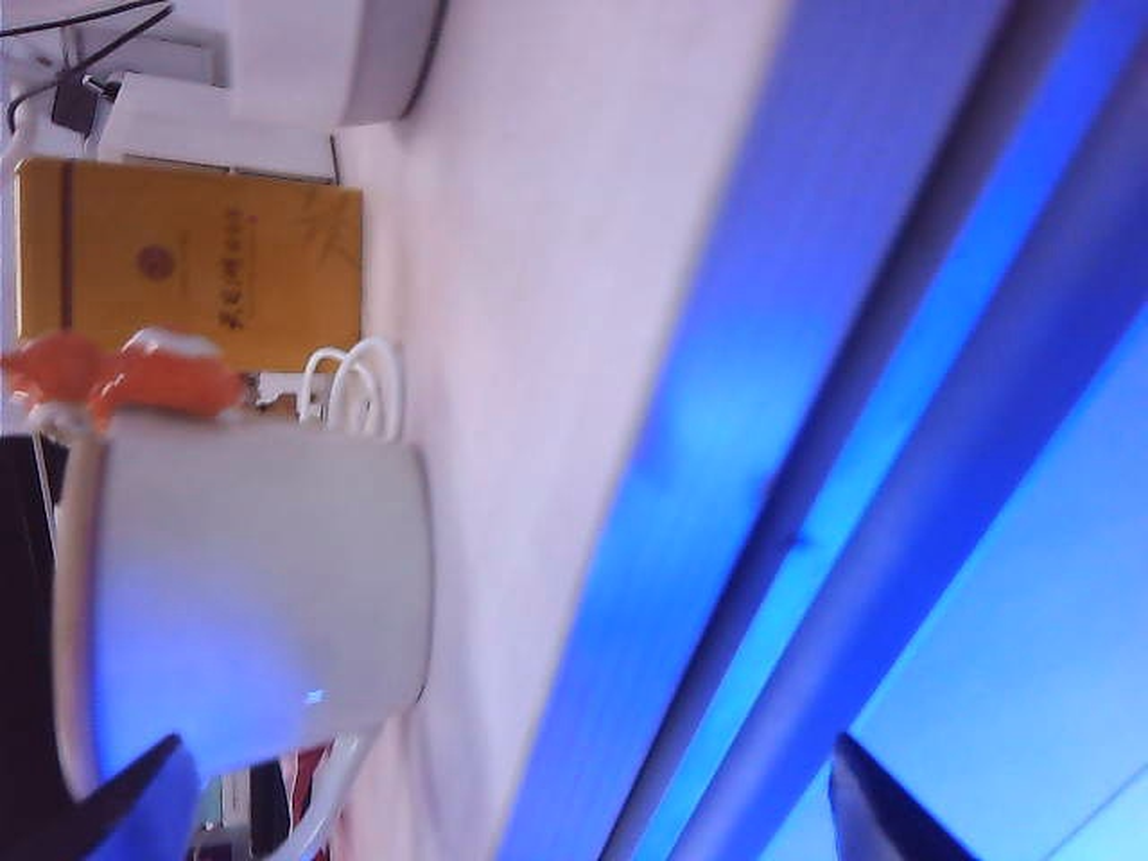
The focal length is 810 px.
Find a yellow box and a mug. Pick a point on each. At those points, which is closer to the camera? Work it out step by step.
Yellow box: pixel (244, 260), depth ≈ 35.2 cm
Mug: pixel (241, 601), depth ≈ 18.5 cm
Comparison: 18.5 < 35.2
Answer: mug
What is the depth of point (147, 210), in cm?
33.8
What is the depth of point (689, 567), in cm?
11.6
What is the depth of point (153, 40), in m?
0.542
